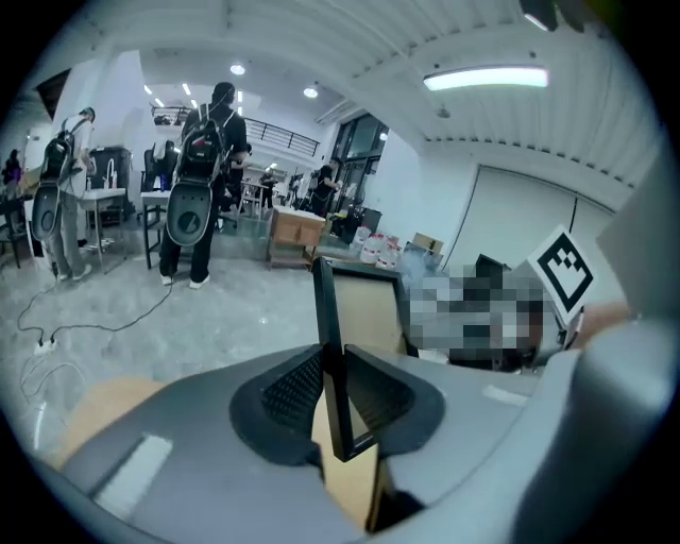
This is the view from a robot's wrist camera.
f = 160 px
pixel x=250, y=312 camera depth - 47.7 inches
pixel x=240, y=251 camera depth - 78.1 inches
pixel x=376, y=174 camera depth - 151.7 inches
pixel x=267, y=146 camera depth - 167.2 inches
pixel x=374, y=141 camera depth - 151.6 inches
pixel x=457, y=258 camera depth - 100.2 inches
